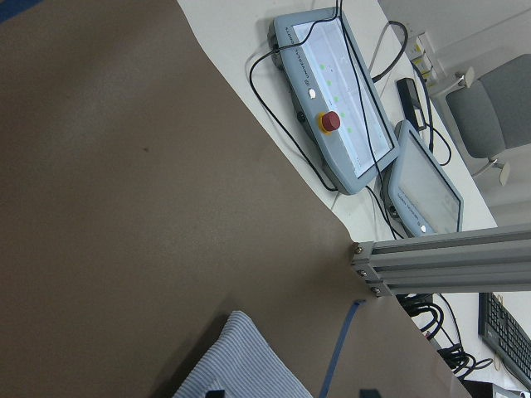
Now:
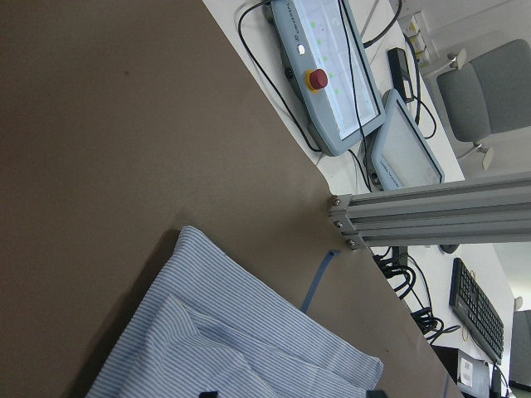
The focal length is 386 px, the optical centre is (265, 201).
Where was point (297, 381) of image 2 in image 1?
out of view
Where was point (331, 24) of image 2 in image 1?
[340, 64]
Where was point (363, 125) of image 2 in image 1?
[378, 160]
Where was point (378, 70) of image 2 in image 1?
[388, 101]
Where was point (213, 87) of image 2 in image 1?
[230, 150]
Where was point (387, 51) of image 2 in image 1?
[396, 82]
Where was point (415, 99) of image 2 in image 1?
[427, 126]
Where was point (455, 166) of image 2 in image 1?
[472, 188]
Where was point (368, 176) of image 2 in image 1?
[386, 209]
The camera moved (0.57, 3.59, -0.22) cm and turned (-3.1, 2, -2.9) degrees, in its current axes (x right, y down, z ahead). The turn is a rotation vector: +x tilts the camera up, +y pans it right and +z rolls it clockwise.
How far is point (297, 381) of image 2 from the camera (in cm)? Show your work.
Match in image 1: out of view, so can't triangulate
Depth by eye ~ 37.9 cm
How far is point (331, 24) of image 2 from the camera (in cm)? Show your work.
Match in image 1: (340, 64)
Lens distortion: small
With the camera's turn undone = (340, 64) rotated by (3.1, -2, 2.9) degrees = (335, 45)
Parallax in y = 45 - 24 = 21 px
Pixels from centre = 45 - 201 = -156 px
Depth = (focal length * move down - pixels from centre * move ahead) / parallax = (386 * 3.59 - (-156) * (-0.22)) / 21 = (1385.74 - 34.32) / 21 = 1351.42 / 21 = 64.4 cm
